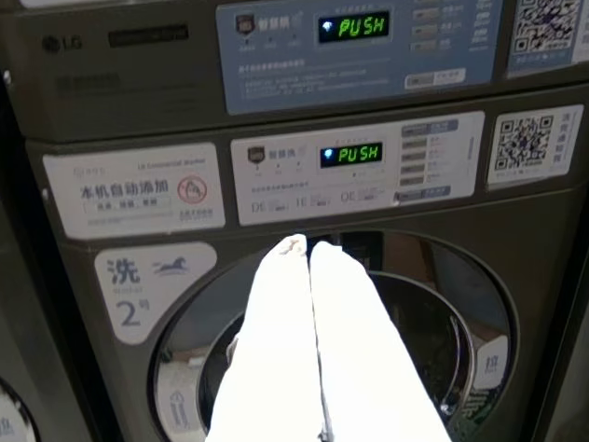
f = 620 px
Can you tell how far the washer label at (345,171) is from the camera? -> 68.5 centimetres
